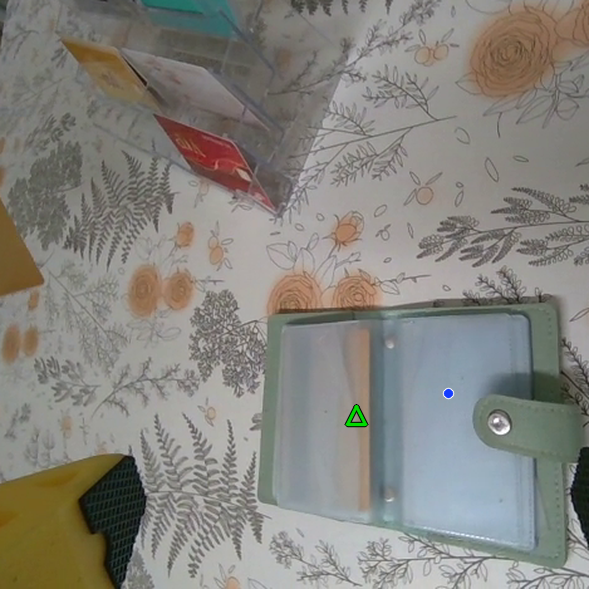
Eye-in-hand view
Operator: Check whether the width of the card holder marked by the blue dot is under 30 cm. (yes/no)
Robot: Yes.
